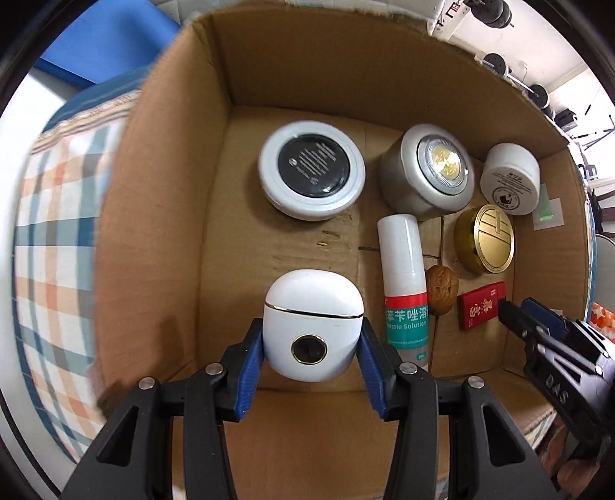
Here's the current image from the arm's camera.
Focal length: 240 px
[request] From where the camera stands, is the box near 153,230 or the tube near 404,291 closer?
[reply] the box
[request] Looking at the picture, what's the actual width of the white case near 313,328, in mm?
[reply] approximately 45 millimeters
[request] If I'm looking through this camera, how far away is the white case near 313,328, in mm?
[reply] approximately 99 millimeters
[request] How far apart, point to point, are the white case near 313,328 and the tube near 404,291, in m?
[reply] approximately 0.076 meters
